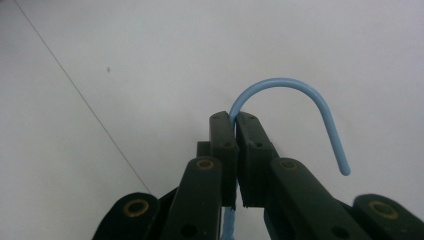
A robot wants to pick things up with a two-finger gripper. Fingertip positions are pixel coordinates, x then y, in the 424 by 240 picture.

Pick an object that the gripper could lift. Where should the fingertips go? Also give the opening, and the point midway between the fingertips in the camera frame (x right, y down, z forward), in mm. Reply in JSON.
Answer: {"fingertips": [[313, 164], [334, 101]], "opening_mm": 47, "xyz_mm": [77, 8, 147]}

